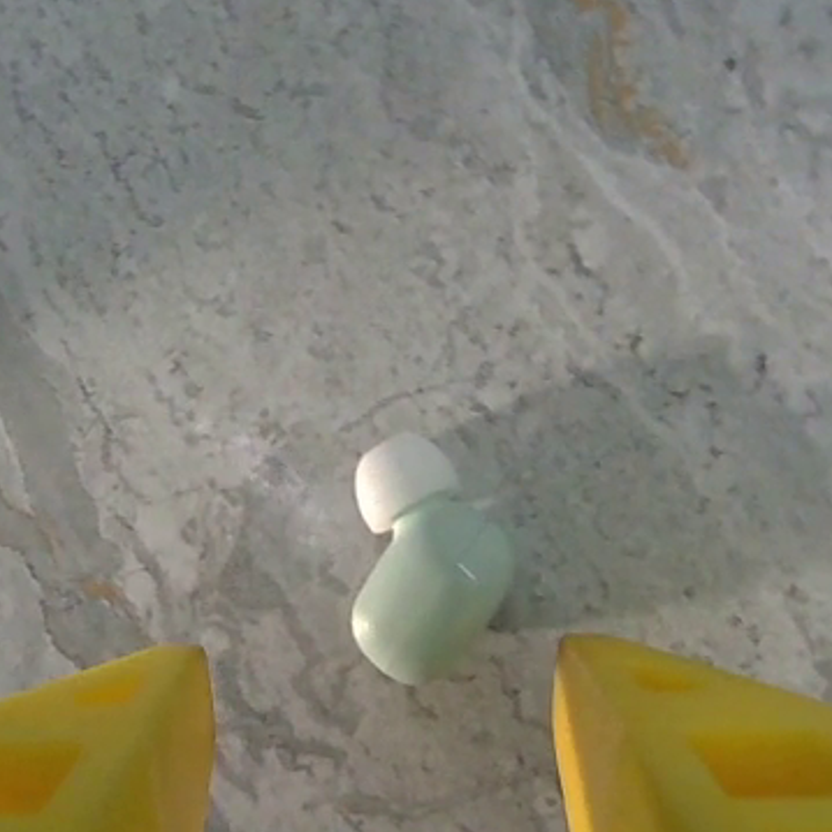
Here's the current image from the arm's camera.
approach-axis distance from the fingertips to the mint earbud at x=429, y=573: 12mm
